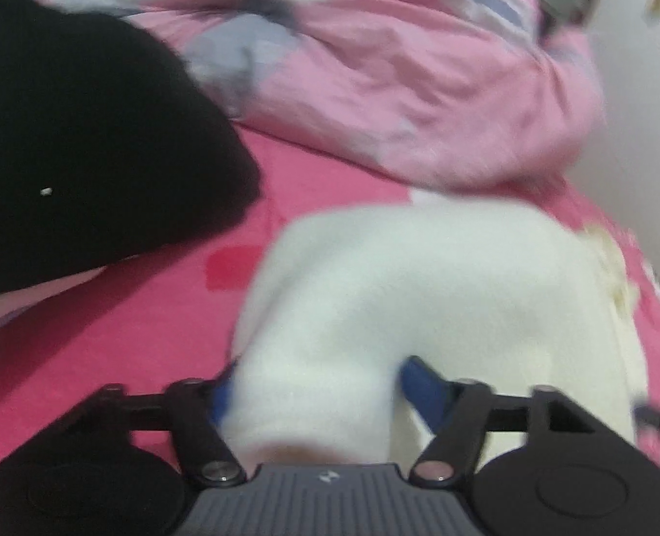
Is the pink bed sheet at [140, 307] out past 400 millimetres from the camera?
No
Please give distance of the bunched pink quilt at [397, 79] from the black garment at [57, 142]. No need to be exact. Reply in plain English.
approx 405 millimetres
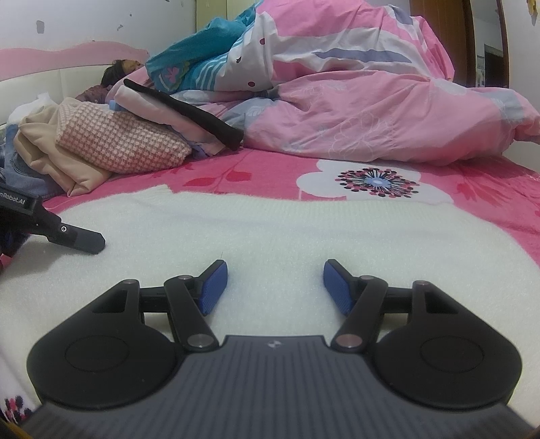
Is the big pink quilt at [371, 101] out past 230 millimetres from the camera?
Yes
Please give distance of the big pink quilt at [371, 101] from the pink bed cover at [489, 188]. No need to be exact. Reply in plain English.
approx 309 millimetres
